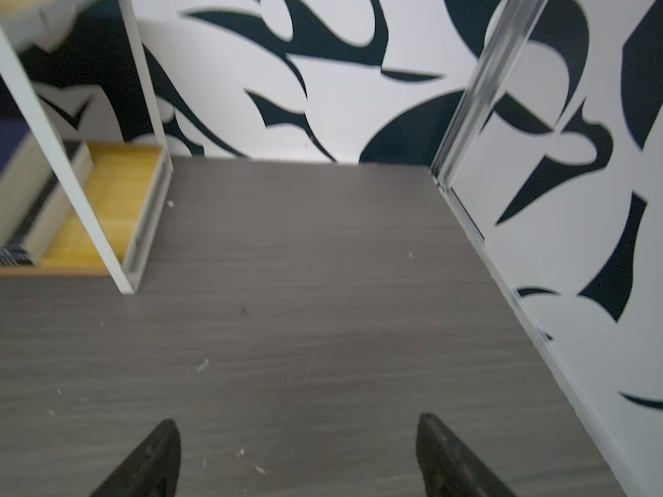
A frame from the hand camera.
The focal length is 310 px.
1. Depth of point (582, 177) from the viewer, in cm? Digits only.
36.9
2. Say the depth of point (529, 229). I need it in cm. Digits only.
43.0
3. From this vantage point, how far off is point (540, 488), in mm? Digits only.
249
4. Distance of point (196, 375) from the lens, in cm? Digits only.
24.9
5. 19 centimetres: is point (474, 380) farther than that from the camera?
yes
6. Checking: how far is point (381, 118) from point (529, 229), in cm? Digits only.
26.5
